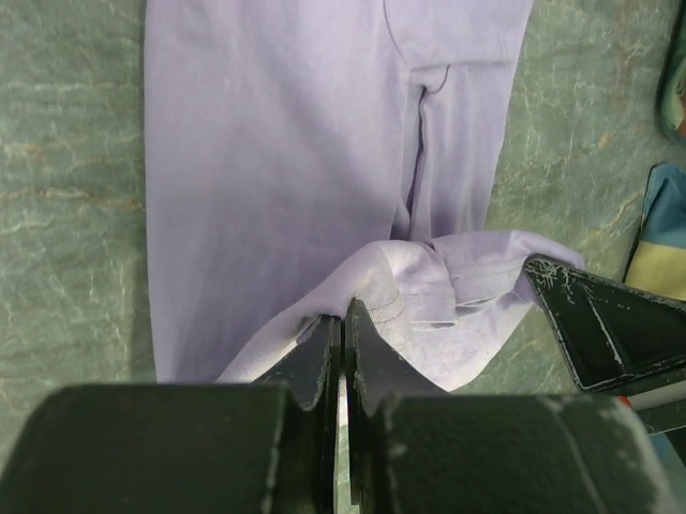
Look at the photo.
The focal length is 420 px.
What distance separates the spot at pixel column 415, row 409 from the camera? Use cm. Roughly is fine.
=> The depth is 3 centimetres.
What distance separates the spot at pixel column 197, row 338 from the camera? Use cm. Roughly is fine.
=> The depth is 21 centimetres.
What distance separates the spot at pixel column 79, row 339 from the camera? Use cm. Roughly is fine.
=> The depth is 18 centimetres.
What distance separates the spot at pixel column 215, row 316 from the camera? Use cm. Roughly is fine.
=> The depth is 21 centimetres.
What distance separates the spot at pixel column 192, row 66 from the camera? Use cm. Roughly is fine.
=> The depth is 18 centimetres.
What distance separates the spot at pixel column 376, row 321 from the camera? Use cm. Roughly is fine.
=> The depth is 17 centimetres.
